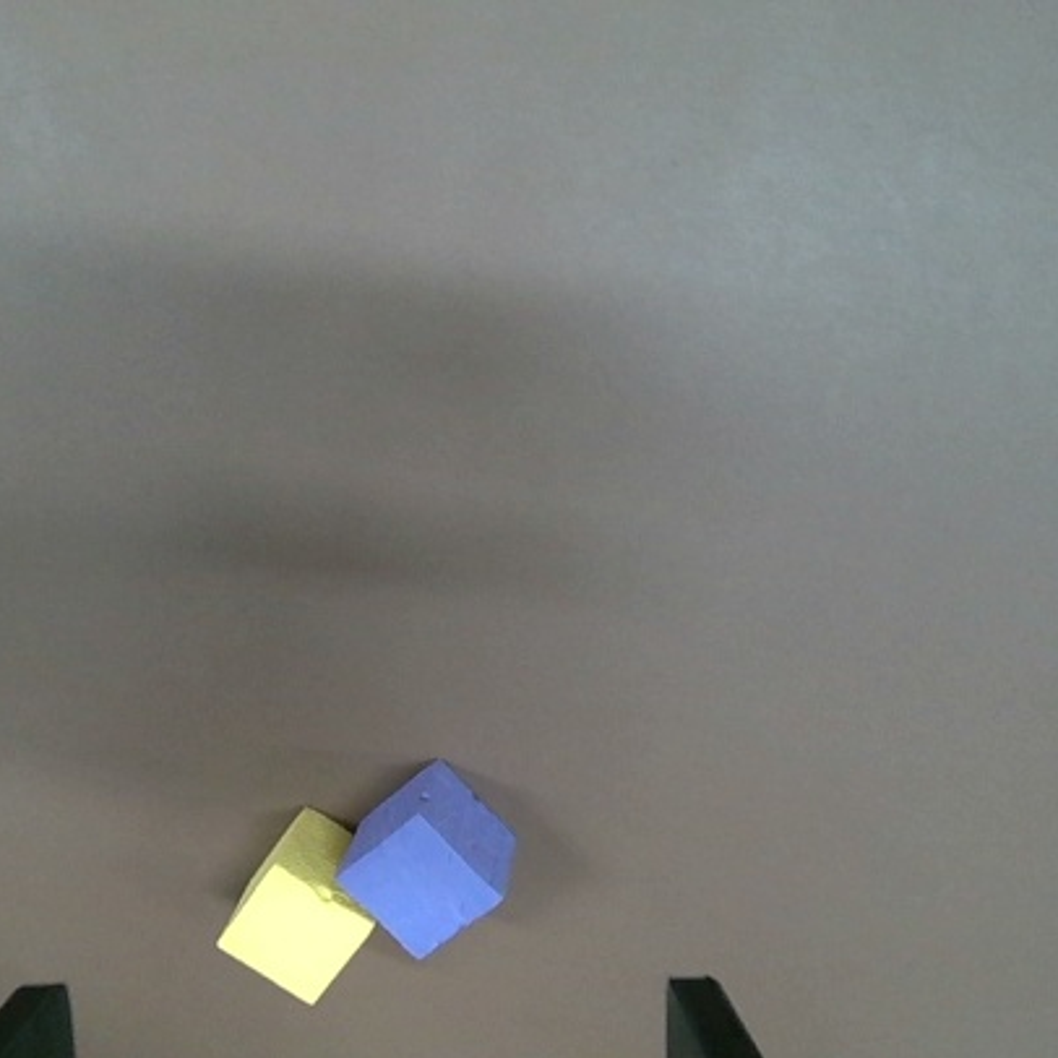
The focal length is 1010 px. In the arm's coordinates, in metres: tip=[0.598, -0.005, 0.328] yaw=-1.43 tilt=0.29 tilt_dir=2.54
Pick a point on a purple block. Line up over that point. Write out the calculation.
Purple block: at (428, 858)
Where the gripper would land: (546, 532)
Offset right in the image ≈ -0.047 m
Offset up in the image ≈ -0.143 m
Image right, in the arm's axes = (cos(yaw), sin(yaw)) = (cos(-1.43), sin(-1.43)) = (0.140, -0.990)
Image up, in the arm's axes = (-sin(yaw), cos(yaw)) = (0.990, 0.140)
Move = offset right × image right + offset up × image up = -0.047 × (0.140, -0.990) + (-0.143) × (0.990, 0.140) = (-0.148, 0.027) m
New position = tip + move = (0.598, -0.005) + (-0.148, 0.027) = (0.450, 0.022) m
Length of the move = √((-0.148)² + 0.027²) = 0.150 m
Lined up before moving (within 0.02 m)? 0.150 ≥ 0.02, so no
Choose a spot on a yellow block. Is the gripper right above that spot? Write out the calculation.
Yellow block: at (295, 931)
Where the gripper would land: (546, 532)
Offset right in the image ≈ -0.114 m
Offset up in the image ≈ -0.191 m
Image right, in the arm's axes = (cos(yaw), sin(yaw)) = (cos(-1.43), sin(-1.43)) = (0.140, -0.990)
Image up, in the arm's axes = (-sin(yaw), cos(yaw)) = (0.990, 0.140)
Move = offset right × image right + offset up × image up = -0.114 × (0.140, -0.990) + (-0.191) × (0.990, 0.140) = (-0.205, 0.086) m
New position = tip + move = (0.598, -0.005) + (-0.205, 0.086) = (0.393, 0.081) m
Length of the move = √((-0.205)² + 0.086²) = 0.222 m
Lined up (within 0.02 m)? 0.222 ≥ 0.02, so no
